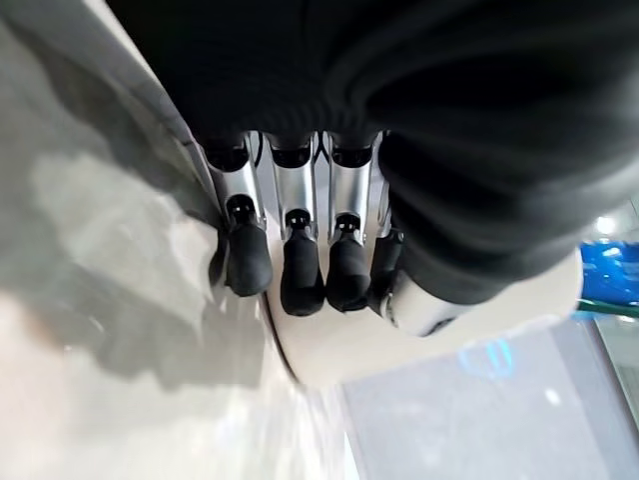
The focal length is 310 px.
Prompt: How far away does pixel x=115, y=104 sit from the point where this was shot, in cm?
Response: Approximately 7.5 cm.

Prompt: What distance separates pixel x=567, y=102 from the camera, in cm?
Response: Approximately 3.9 cm.

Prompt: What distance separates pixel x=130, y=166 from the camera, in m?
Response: Approximately 0.076 m.

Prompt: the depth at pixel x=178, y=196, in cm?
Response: Approximately 9.7 cm.

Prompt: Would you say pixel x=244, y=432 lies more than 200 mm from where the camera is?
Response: No.

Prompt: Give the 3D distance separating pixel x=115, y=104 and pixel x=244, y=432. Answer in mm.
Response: Approximately 104 mm.

